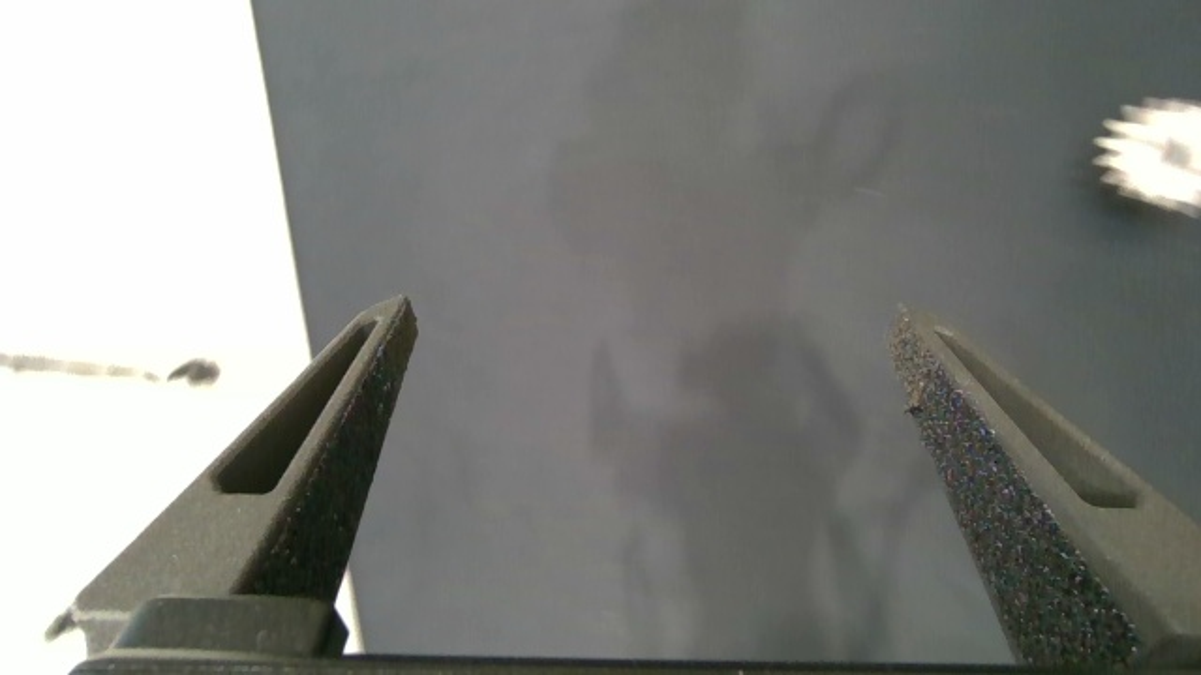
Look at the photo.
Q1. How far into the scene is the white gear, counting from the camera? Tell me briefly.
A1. Maybe 24.6 centimetres.

